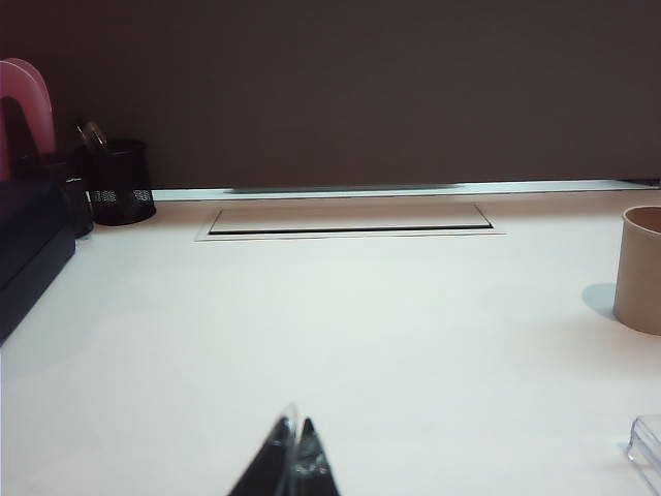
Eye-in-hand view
- fingertip plane to the tan paper cup @ x=636, y=309: 25.9 cm
- lateral gap to the tan paper cup @ x=636, y=309: 25.6 cm right
